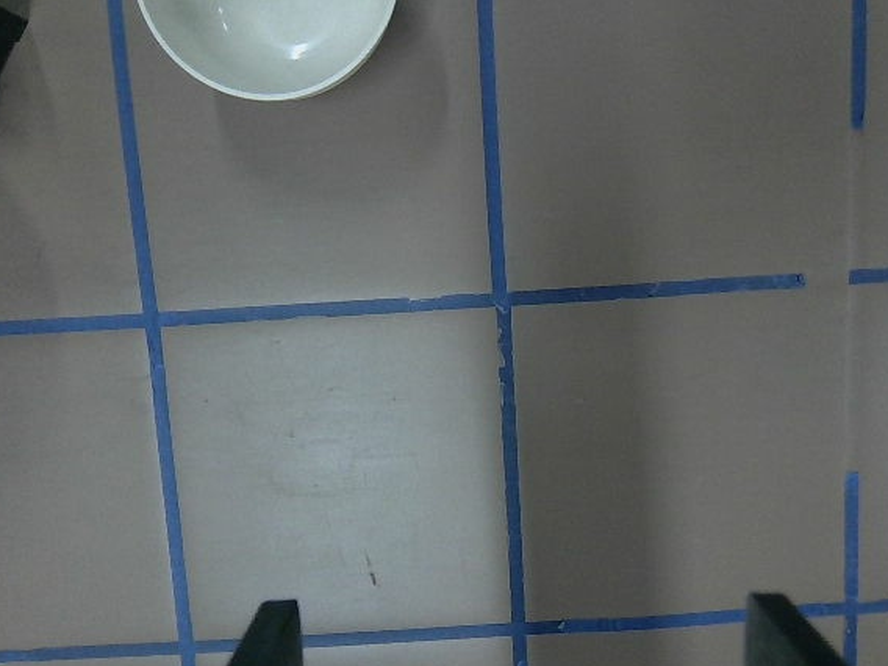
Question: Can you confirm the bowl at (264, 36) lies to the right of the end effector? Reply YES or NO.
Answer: NO

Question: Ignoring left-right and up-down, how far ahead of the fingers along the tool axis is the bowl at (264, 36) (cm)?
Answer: 34.0 centimetres

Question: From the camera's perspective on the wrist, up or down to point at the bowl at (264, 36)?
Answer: up

